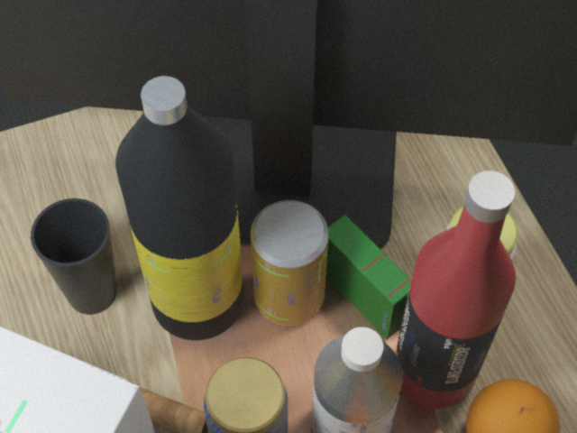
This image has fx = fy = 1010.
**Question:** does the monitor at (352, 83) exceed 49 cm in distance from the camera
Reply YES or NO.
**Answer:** YES.

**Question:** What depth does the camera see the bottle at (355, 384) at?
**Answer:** 75.4 cm.

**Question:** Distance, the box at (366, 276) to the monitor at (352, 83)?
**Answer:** 17.0 cm.

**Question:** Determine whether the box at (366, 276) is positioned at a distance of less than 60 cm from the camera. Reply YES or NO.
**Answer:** NO.

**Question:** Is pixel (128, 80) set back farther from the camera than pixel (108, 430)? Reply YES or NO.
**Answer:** YES.

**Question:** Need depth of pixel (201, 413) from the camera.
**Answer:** 87.1 cm.

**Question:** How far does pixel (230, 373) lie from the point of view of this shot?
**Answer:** 79.1 cm.

